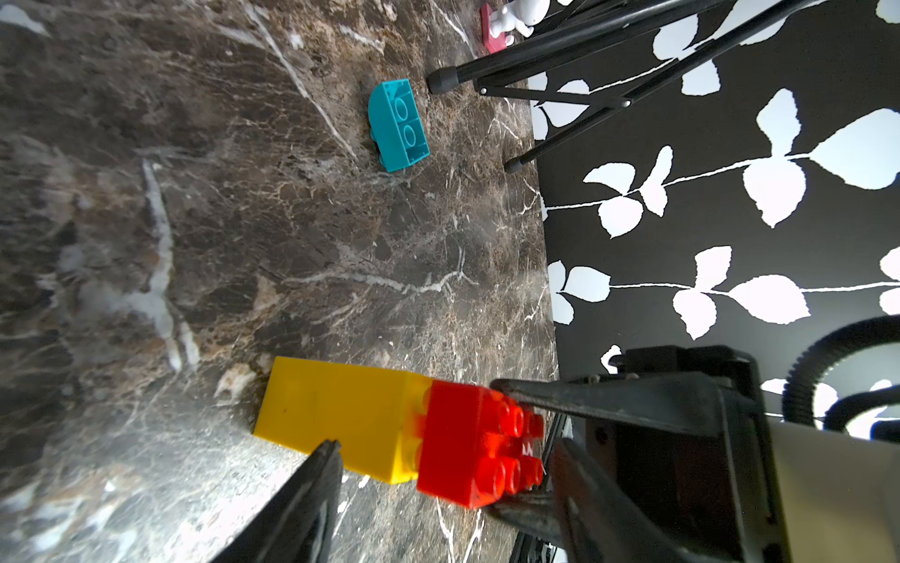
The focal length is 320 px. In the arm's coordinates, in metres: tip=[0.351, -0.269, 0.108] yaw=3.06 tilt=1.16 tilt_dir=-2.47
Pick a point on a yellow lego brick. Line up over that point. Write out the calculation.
Yellow lego brick: pixel (357, 405)
Where the gripper would land: (442, 451)
Error right in the image ≈ -0.004 m
Error up in the image ≈ 0.011 m
Image right, in the arm's axes = (cos(yaw), sin(yaw)) = (cos(3.06), sin(3.06)) = (-0.997, 0.082)
Image up, in the arm's axes = (-sin(yaw), cos(yaw)) = (-0.082, -0.997)
Move = error right * image right + error up * image up = -0.004 * (-0.997, 0.082) + 0.011 * (-0.082, -0.997) = (0.003, -0.011) m
Target = tip + move = (0.351, -0.269) + (0.003, -0.011) = (0.354, -0.280) m
Distance to move = sqrt(0.003^2 + (-0.011)^2) = 0.011 m
Lined up to begin with (within 0.02 m)? 0.011 < 0.02, so yes
